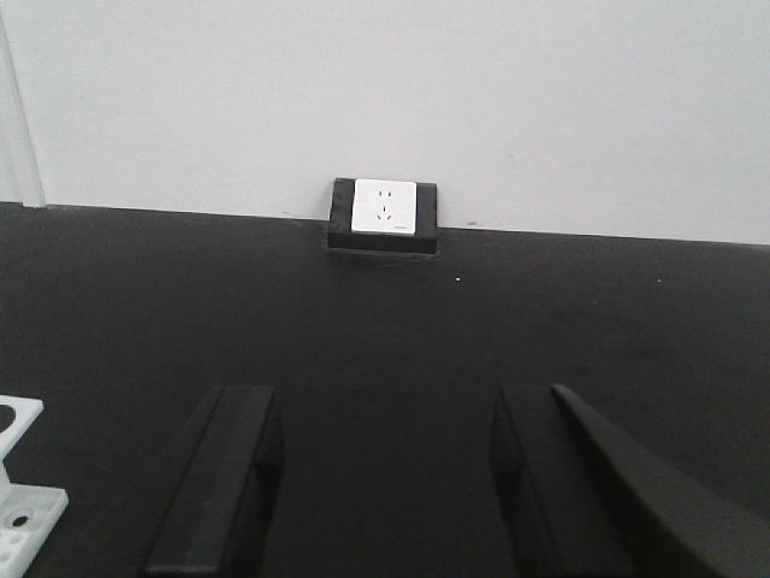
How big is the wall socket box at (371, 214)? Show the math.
Physical size ≈ 14.4 cm
Endpoints: (330, 212), (436, 218)
Size in the image = √((436 - 330)² + (218 - 212)²) = 106 px
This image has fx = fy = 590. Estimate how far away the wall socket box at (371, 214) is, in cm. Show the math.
Distance from the camera = focal length × physical size / size in the image = 590 × 14.4 / 106 = 80.2 cm
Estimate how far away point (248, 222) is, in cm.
85.9
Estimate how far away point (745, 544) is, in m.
0.07
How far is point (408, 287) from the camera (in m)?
0.72
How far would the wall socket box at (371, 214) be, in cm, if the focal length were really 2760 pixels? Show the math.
Distance from the camera = focal length × physical size / size in the image = 2760 × 14.4 / 106 = 374.9 cm
